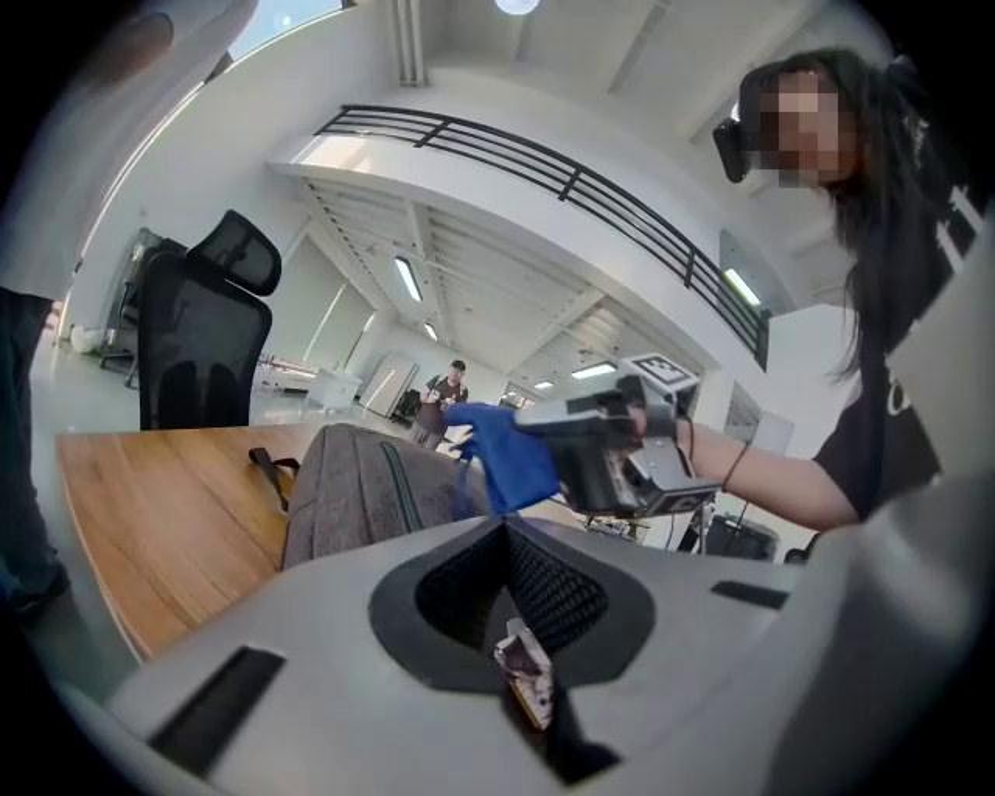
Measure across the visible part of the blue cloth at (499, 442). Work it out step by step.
Physical size: about 10.2 cm
Opposite edges: (484, 404), (524, 505)
Size in the image = sqrt((524 - 484)^2 + (505 - 404)^2) = 109 px
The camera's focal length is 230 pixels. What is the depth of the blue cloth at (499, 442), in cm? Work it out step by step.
Depth = focal length * physical size / size in the image = 230 * 10.2 / 109 = 21.5 cm
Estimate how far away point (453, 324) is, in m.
4.750
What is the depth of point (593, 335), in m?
3.088
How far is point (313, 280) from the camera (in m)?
3.106
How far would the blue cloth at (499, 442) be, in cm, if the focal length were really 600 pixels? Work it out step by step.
Depth = focal length * physical size / size in the image = 600 * 10.2 / 109 = 56.1 cm
